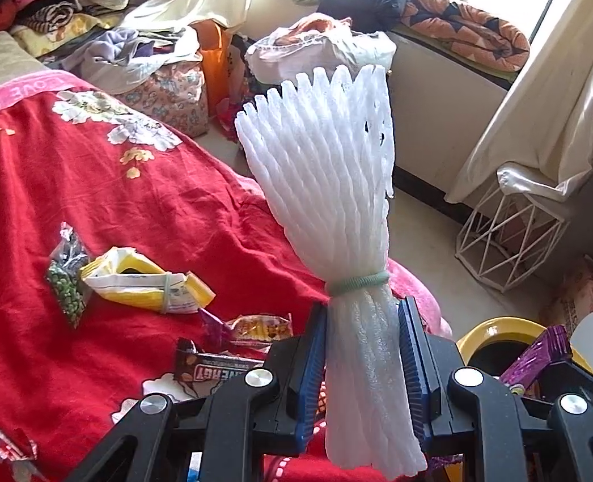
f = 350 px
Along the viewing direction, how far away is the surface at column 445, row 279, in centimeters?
118.9 centimeters
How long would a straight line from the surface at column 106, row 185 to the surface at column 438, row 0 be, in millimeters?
1400 millimeters
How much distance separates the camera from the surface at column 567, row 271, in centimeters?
113.0 centimeters
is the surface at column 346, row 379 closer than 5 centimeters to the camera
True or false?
false
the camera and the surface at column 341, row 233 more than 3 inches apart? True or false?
true
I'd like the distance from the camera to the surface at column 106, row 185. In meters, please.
0.347 meters
